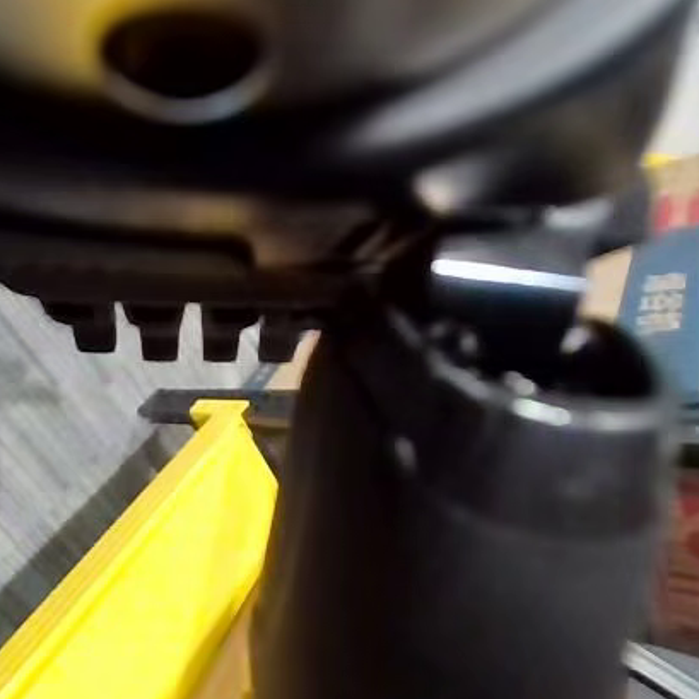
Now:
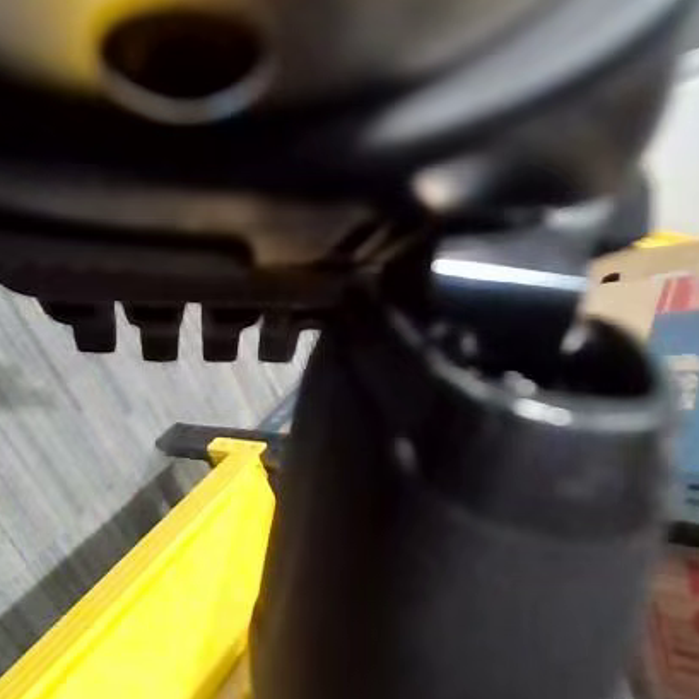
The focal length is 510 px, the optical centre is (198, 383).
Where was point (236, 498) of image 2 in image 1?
[221, 458]
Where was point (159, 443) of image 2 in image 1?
[142, 410]
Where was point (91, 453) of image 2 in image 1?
[71, 427]
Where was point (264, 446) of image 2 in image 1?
[246, 404]
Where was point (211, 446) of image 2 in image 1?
[193, 409]
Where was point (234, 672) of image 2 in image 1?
[234, 628]
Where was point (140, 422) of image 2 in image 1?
[121, 392]
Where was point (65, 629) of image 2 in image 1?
[54, 606]
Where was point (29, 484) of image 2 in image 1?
[9, 463]
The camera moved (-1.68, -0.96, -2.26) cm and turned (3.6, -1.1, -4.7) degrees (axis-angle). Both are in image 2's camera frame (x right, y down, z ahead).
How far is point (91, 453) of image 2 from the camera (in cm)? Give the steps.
Match in image 1: (71, 427)
Lens distortion: small
Corrected for the turn = (71, 427) rotated by (-3.6, 1.1, 4.7) degrees = (76, 449)
Disparity in x = 76 − 91 = -15 px
Pixels from centre = 76 − 198 = -122 px
Depth = (focal length × move right − pixels from centre × move ahead) / disparity = (510 × (-1.68) − (-122) × (-2.26)) / (-15) = (-856.8 − 275.72) / (-15) = -1132.52 / (-15) = 75.5 cm
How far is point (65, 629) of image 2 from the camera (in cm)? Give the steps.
Match in image 1: (54, 606)
Lens distortion: small
Corrected for the turn = (54, 606) rotated by (-3.6, 1.1, 4.7) degrees = (41, 631)
Disparity in x = 41 − 65 = -24 px
Pixels from centre = 41 − 198 = -157 px
Depth = (focal length × move right − pixels from centre × move ahead) / disparity = (510 × (-1.68) − (-157) × (-2.26)) / (-24) = (-856.8 − 354.82) / (-24) = -1211.62 / (-24) = 50.5 cm
